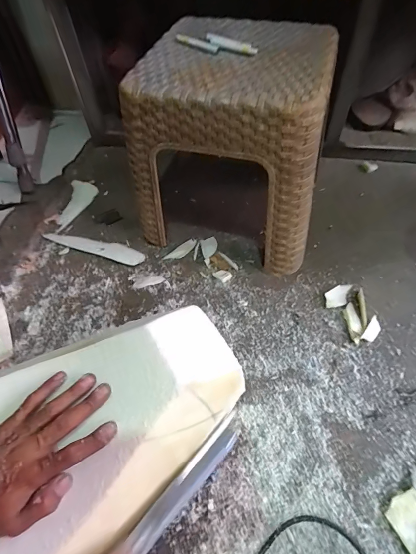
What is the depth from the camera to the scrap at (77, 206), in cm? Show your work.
Opposite edges: (77, 179), (57, 232)
Physical size across the view ≈ 12.9 cm
Size in pixels = sqrt((77 - 57)^2 + (232 - 179)^2) = 57 px
Focal length ≈ 340 px
Depth = focal length * physical size / size in pixels = 340 * 12.9 / 57 = 76.9 cm
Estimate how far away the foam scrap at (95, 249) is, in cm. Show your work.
Opposite edges: (47, 233), (142, 262)
Physical size across the view ≈ 20.3 cm
Size in pixels = sqrt((142 - 47)^2 + (262 - 233)^2) = 99 px
Depth = focal length * physical size / size in pixels = 340 * 20.3 / 99 = 69.7 cm
